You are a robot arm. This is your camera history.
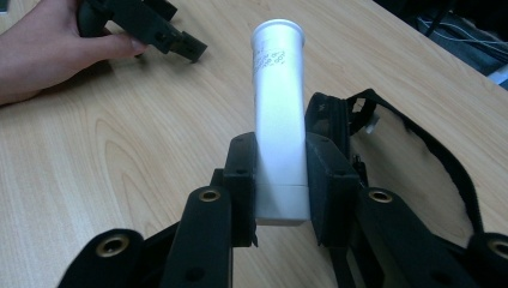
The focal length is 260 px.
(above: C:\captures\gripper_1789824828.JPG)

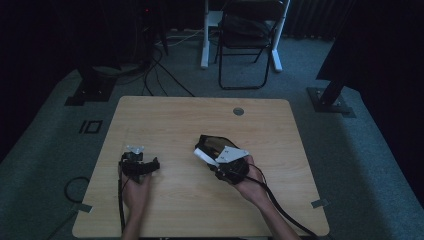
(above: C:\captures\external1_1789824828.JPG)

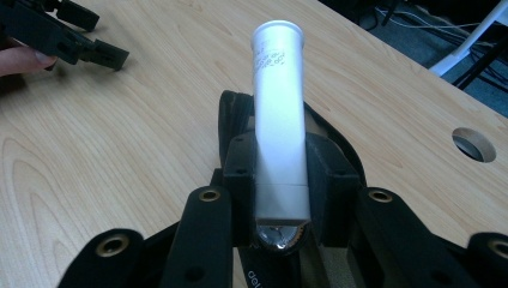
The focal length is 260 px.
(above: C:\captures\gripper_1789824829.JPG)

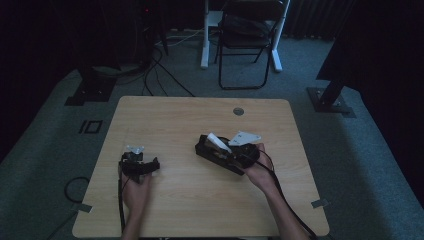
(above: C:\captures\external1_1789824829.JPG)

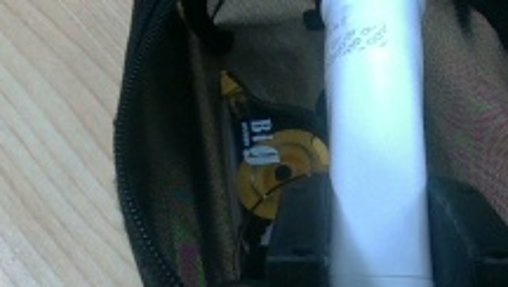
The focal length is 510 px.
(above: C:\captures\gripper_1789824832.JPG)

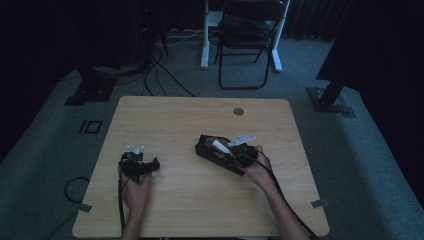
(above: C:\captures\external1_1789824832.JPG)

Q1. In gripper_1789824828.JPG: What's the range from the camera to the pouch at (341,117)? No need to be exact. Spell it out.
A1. Nineteen centimetres.

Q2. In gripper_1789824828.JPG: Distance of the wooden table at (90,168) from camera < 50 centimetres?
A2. Yes.

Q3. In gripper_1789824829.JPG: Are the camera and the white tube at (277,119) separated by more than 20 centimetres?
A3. No.

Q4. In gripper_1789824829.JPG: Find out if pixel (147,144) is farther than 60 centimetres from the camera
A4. No.

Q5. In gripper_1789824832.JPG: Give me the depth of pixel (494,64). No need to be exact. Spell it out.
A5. Twelve centimetres.

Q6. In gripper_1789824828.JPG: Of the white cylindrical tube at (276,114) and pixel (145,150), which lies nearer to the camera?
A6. The white cylindrical tube at (276,114).

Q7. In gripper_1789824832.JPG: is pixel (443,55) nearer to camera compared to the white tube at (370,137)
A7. No.

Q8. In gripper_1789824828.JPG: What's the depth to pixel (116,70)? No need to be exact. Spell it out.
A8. Twenty-nine centimetres.

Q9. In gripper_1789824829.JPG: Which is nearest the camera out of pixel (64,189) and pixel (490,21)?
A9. Pixel (64,189).

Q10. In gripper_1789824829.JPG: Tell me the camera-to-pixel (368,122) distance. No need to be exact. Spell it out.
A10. Thirty centimetres.

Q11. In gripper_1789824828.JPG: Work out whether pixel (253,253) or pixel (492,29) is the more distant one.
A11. Pixel (492,29).

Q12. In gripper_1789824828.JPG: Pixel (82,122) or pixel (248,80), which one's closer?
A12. Pixel (82,122).

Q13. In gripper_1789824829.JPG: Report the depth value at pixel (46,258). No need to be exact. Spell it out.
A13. Nineteen centimetres.

